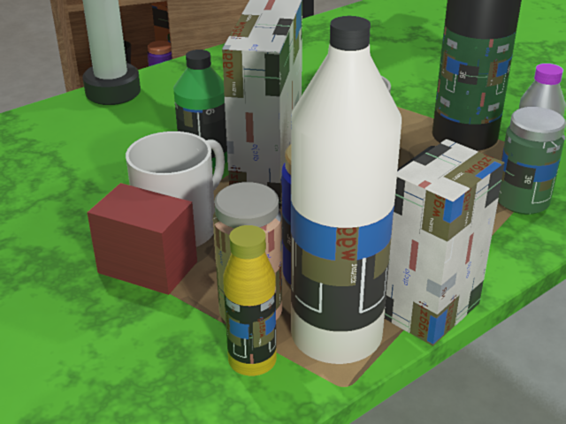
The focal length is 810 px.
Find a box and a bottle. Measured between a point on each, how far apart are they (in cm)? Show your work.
Box: pixel (440, 238), depth ~ 69.3 cm
Bottle: pixel (249, 303), depth ~ 68.1 cm
Offset in the image plane ~ 17.2 cm
Depth offset = 69.3 - 68.1 = 1.2 cm
Distance = sqrt(offset in the image plane**2 + depth offset**2) = sqrt(17.2**2 + 1.2**2) = 17.2 cm
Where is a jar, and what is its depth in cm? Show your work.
Pixel: (531, 159)
Opposite edges: (519, 213), (541, 108)
Span in pixels = sqrt((541 - 519)**2 + (213 - 108)**2) = 107 px
Physical span ~ 12.2 cm
Depth = focal length * physical span / span in pixels = 810 * 12.2 / 107 = 92.4 cm
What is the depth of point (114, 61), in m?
1.145
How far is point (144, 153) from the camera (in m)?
0.895
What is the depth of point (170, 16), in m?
2.136
